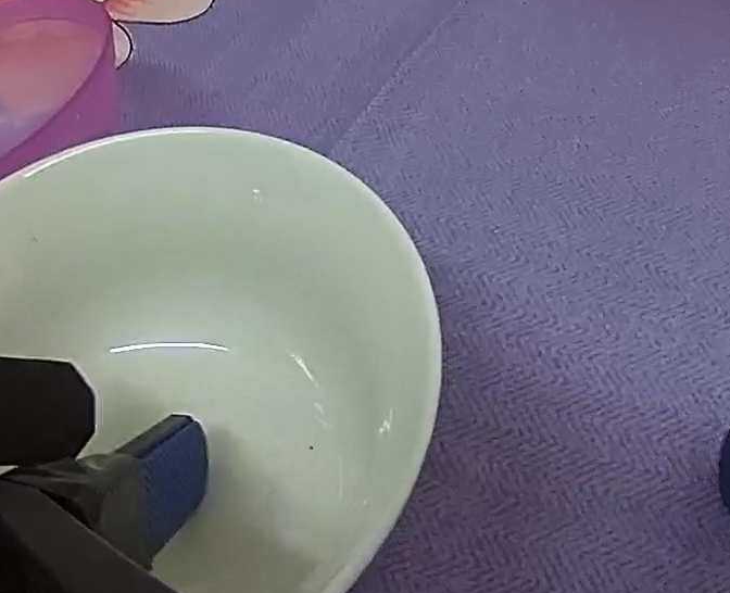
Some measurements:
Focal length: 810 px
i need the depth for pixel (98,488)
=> around 9.7 cm
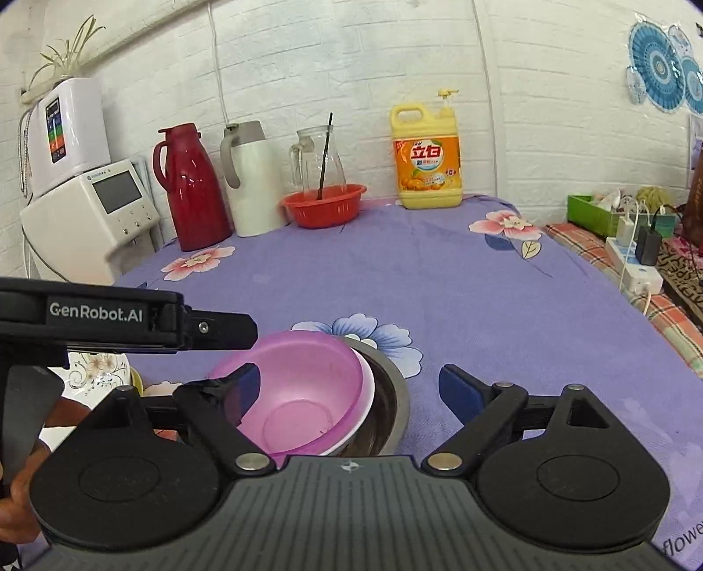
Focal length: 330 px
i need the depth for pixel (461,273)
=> around 39.2 cm
